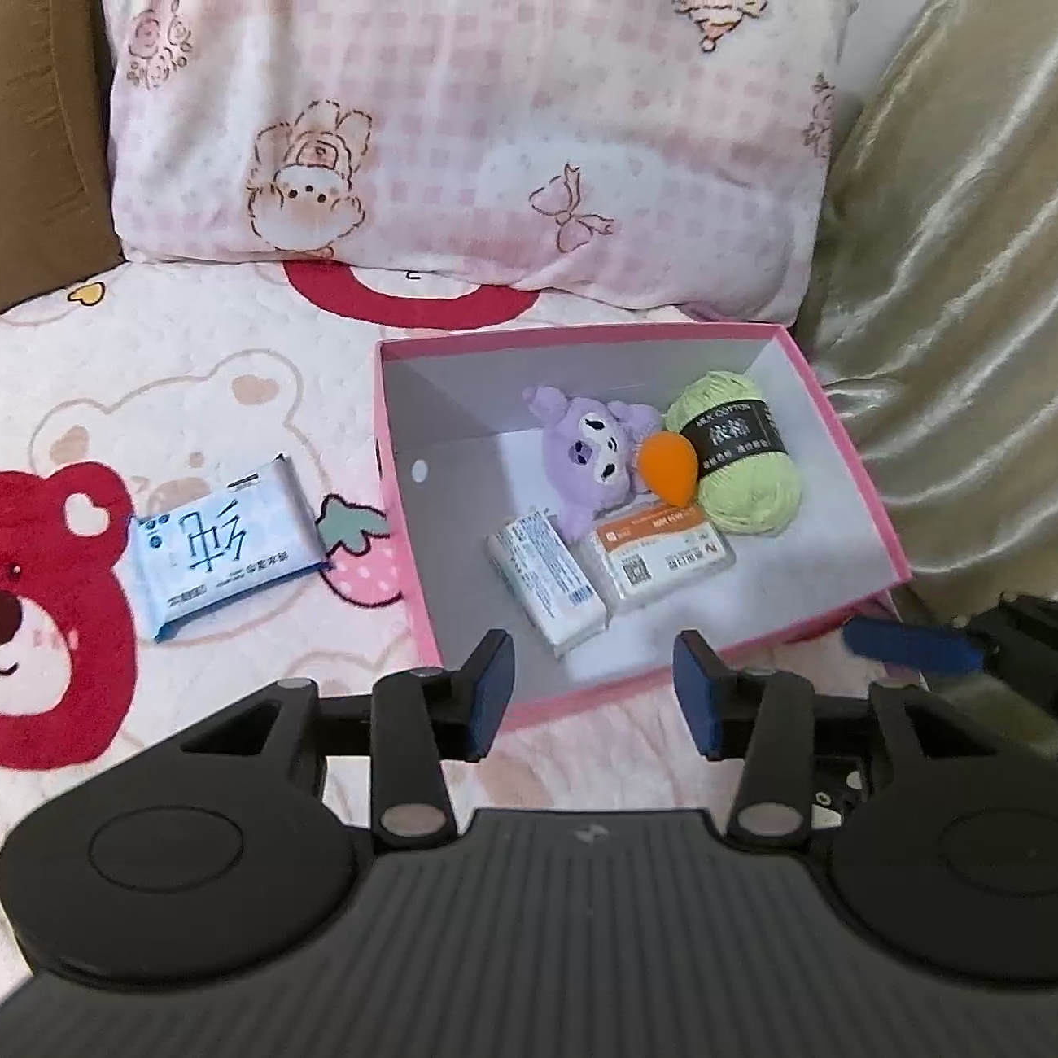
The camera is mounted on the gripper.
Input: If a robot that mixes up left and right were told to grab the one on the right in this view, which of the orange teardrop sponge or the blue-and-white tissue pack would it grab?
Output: the blue-and-white tissue pack
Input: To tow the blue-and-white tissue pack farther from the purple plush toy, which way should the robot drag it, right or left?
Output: left
